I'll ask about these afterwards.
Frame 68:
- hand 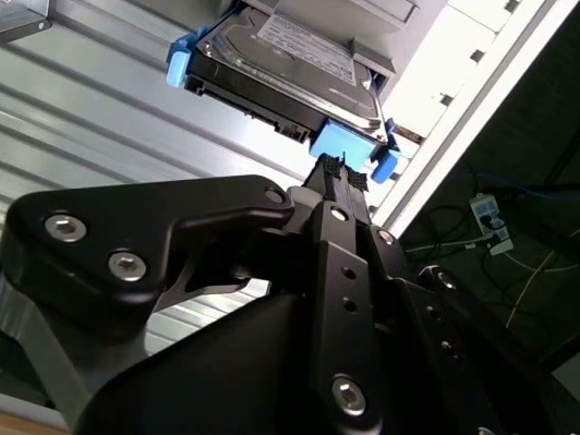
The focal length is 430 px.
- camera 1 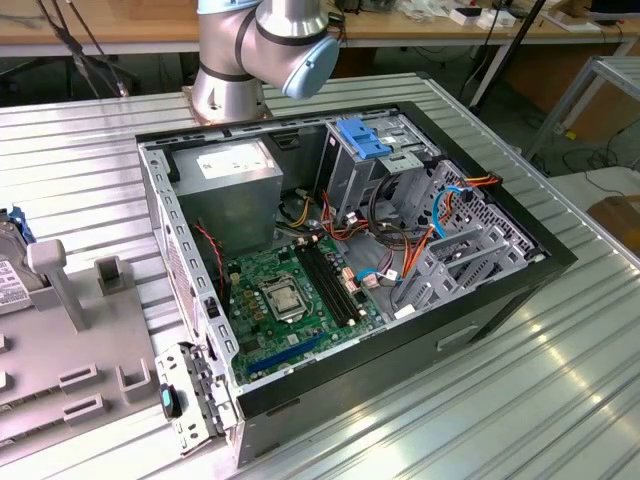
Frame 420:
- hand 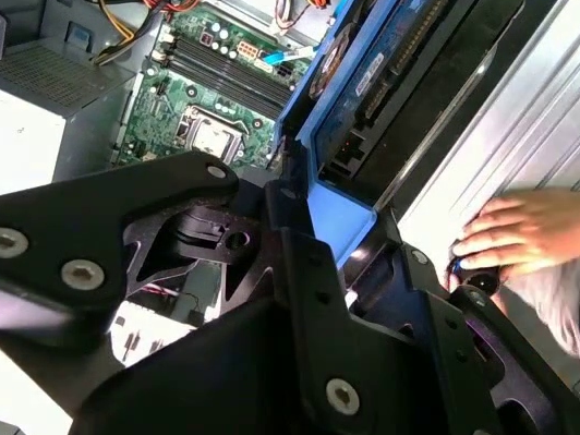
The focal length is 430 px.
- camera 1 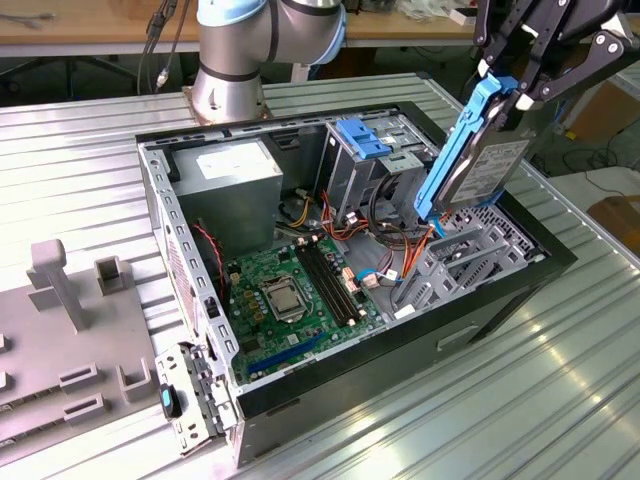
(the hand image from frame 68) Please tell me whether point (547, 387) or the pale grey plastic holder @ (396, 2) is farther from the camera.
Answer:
The pale grey plastic holder @ (396, 2).
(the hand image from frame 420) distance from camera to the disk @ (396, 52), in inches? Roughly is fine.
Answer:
About 5 in.
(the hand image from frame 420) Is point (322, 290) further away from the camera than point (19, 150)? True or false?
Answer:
False.
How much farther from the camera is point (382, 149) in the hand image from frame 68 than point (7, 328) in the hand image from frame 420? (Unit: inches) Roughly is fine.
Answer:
6 in.
